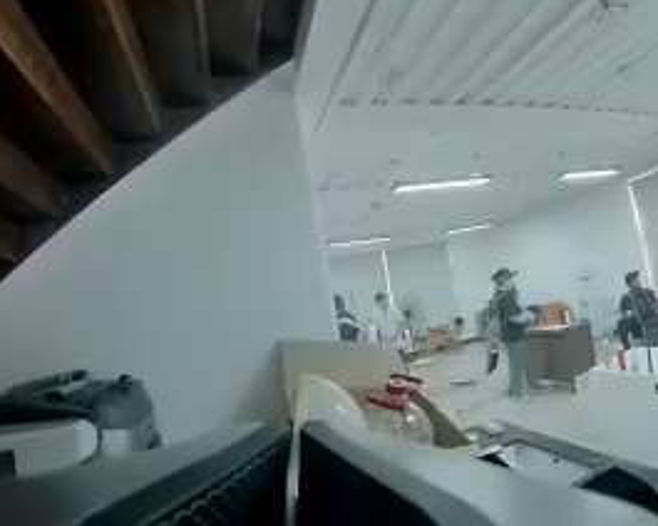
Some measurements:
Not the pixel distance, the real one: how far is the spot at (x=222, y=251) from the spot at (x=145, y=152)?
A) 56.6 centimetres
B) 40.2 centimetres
A
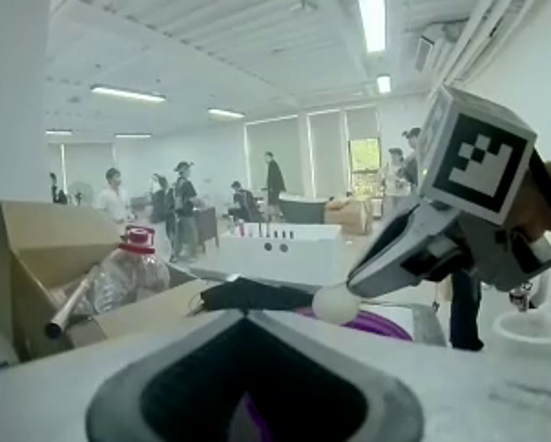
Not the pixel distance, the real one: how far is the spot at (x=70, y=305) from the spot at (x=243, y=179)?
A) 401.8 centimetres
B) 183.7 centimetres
A
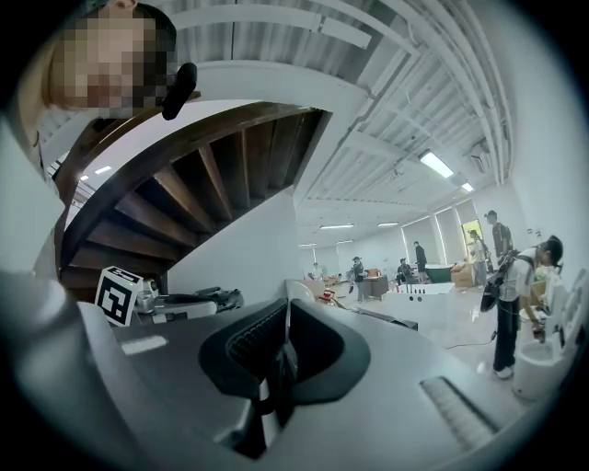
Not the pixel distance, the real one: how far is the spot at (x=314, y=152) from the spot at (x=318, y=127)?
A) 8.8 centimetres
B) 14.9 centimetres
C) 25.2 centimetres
C
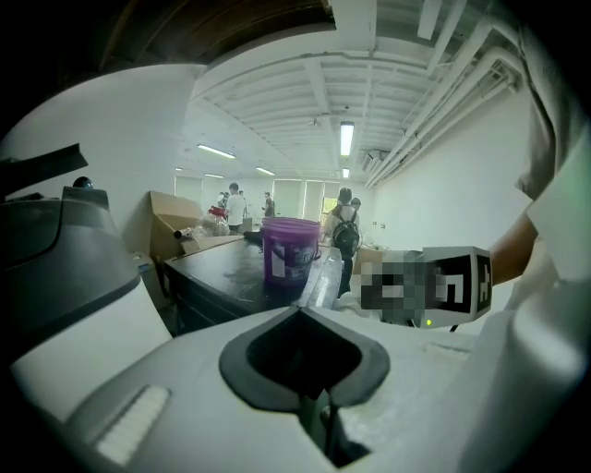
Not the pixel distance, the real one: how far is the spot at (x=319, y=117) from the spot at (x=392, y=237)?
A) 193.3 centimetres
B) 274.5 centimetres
B
